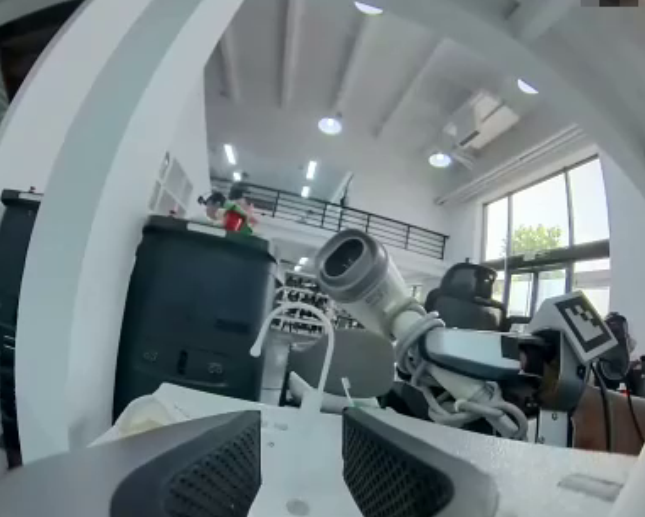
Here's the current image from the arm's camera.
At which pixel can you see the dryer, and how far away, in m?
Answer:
359,273, 0.2 m
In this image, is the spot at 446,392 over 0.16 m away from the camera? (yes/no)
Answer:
Yes.
